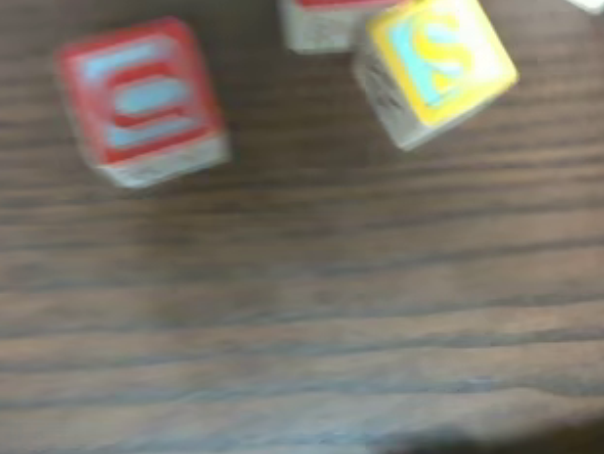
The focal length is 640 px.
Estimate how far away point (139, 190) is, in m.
0.178
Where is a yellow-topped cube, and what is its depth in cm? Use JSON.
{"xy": [432, 65], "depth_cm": 16.2}
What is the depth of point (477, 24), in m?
0.164
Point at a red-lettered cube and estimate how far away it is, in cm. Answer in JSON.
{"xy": [145, 114], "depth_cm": 15.0}
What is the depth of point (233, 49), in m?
0.183
